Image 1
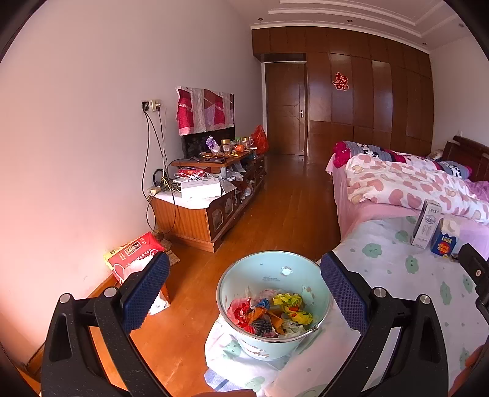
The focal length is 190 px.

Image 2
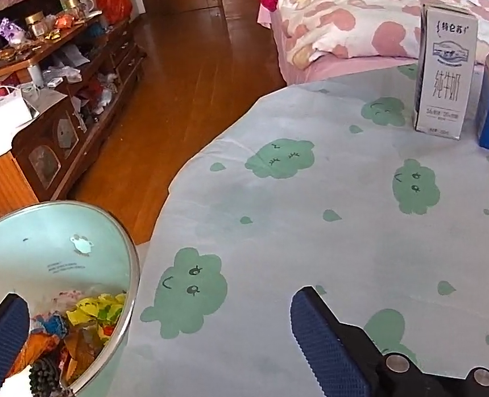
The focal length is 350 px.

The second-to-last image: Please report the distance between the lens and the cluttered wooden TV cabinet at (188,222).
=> The distance from the camera to the cluttered wooden TV cabinet at (188,222) comes out to 1.22 m.
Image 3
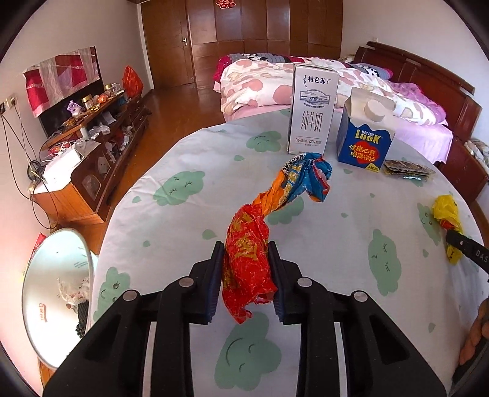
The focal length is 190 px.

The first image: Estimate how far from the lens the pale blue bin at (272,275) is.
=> The scene depth at the pale blue bin at (272,275) is 0.44 m.
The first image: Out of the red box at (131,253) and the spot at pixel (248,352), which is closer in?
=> Of the red box at (131,253) and the spot at pixel (248,352), nearest the camera position is the spot at pixel (248,352).
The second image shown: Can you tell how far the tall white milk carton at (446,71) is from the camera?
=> From where the picture was taken, the tall white milk carton at (446,71) is about 0.28 m away.
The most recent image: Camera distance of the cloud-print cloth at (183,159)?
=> Looking through the camera, the cloud-print cloth at (183,159) is about 0.25 m away.
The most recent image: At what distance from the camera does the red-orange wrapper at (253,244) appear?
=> From the lens, the red-orange wrapper at (253,244) is about 0.10 m away.
